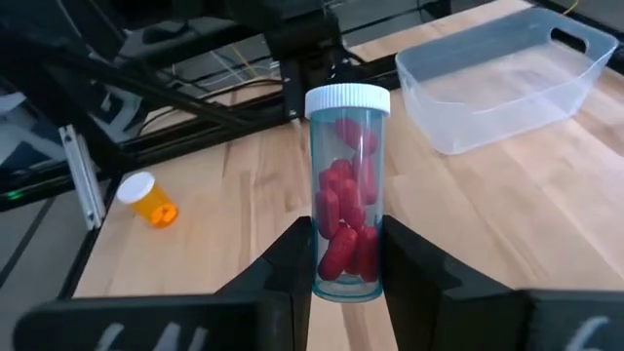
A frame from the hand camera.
How far into the scene is the round white cap seen at x=135, y=188, counting from the camera, in millimeters? A rough figure will do. Digits only.
Answer: 373
would the round white cap seen at x=135, y=188 be more than 30 mm across
Reply YES or NO.
Answer: YES
